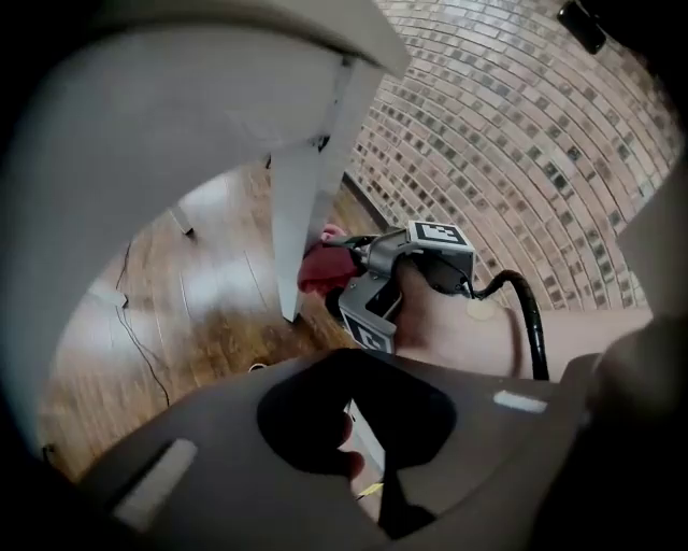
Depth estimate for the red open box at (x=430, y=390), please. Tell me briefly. I can't spot any red open box.
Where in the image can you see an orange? I'd need a view that shows the orange, and this one doesn't.
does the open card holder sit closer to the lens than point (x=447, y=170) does This photo doesn't show any open card holder.
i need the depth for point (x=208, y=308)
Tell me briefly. It's about 22.0 in away.
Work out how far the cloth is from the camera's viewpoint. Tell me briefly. 7.5 in or so.
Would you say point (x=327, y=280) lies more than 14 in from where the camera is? No.
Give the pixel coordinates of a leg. (x=306, y=183)
